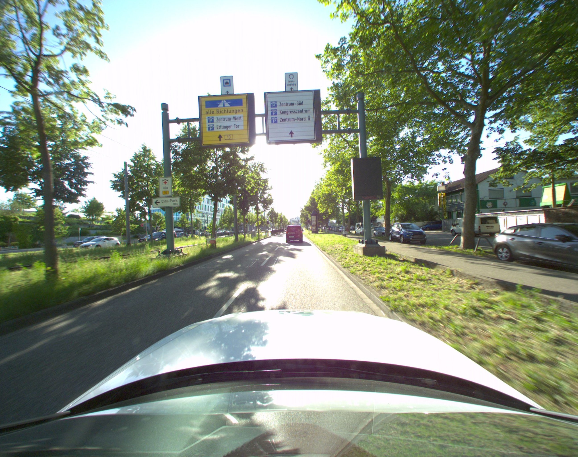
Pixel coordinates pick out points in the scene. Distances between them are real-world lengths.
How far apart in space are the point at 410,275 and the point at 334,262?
11.6ft

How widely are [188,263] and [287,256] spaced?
474 cm

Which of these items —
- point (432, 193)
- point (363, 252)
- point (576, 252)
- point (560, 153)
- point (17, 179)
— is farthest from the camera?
point (432, 193)

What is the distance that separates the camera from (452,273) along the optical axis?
5.47 m

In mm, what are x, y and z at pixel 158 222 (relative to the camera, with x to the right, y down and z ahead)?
(-27856, -1018, 44783)

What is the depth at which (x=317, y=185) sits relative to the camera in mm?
46536

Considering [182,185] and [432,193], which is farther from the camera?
[432,193]

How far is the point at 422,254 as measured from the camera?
8.94 meters

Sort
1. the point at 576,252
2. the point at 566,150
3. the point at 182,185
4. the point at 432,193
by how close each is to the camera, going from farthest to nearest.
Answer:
1. the point at 432,193
2. the point at 566,150
3. the point at 182,185
4. the point at 576,252

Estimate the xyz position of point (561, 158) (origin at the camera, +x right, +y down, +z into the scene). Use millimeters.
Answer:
(18316, -4613, 14750)

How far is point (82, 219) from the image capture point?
55301 millimetres

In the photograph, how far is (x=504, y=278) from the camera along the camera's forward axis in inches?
191

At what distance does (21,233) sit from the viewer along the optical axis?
36712 millimetres

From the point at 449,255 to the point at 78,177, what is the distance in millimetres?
23717

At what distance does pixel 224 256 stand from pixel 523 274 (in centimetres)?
1181

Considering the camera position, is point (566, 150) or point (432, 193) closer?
point (566, 150)

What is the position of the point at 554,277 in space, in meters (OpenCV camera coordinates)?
(5.82, 1.12, 4.82)

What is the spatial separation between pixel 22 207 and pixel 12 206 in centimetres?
128

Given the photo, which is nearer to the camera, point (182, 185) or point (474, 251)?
point (474, 251)

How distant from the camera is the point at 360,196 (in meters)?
9.79

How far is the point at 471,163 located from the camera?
404 inches

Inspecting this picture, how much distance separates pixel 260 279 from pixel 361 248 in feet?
16.6

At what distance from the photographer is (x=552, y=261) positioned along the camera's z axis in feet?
20.9
